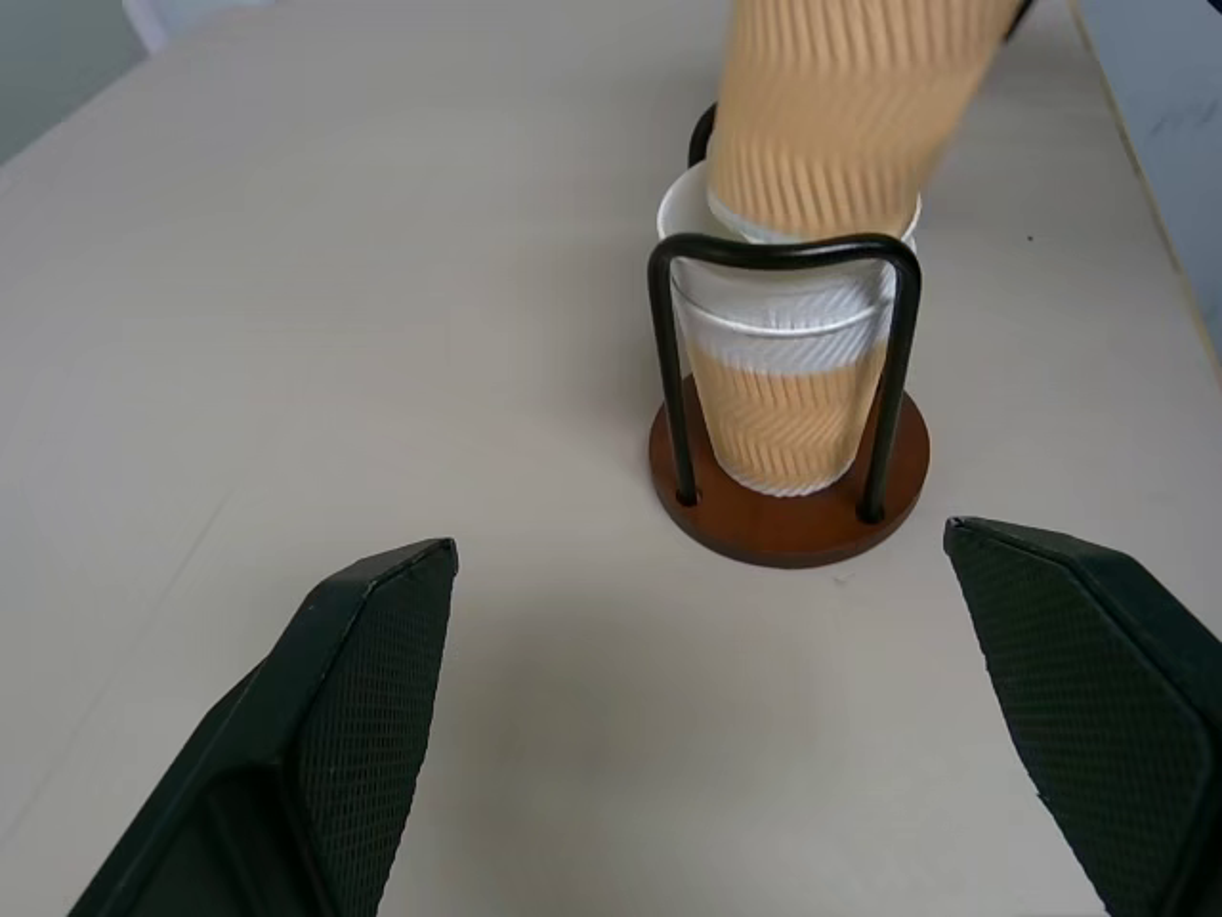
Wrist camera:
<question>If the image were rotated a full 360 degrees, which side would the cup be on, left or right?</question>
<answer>right</answer>
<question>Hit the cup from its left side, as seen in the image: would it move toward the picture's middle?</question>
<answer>no</answer>
